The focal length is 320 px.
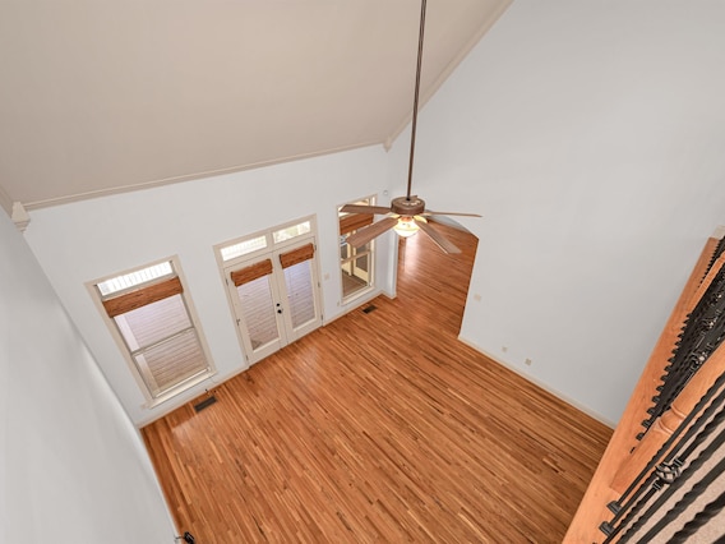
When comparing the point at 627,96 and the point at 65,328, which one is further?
the point at 627,96

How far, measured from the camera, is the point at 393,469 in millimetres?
4199

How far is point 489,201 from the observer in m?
4.99

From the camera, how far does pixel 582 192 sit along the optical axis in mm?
4119

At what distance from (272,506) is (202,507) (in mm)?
832

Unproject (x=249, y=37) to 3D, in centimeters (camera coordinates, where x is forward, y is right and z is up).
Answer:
(258, -91, 188)

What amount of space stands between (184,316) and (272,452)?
453 cm

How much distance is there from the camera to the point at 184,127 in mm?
3166

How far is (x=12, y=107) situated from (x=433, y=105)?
15.6ft

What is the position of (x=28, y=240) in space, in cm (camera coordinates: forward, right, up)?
(316, -332, 31)

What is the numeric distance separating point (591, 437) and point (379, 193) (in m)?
5.16

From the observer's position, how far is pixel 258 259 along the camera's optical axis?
5.17 metres

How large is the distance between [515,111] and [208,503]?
625 centimetres

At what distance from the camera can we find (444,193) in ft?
17.9

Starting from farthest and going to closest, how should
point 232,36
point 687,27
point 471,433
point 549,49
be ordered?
1. point 471,433
2. point 549,49
3. point 687,27
4. point 232,36

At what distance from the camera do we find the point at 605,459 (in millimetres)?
1946

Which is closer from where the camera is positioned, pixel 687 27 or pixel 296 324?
pixel 687 27

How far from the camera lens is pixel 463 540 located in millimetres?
3554

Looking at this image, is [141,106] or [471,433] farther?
[471,433]

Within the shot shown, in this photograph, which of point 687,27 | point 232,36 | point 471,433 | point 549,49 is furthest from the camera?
point 471,433

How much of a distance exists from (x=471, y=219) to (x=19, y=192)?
5457mm

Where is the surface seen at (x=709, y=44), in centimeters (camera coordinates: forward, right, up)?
(301, 317, 208)

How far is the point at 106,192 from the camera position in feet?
11.3
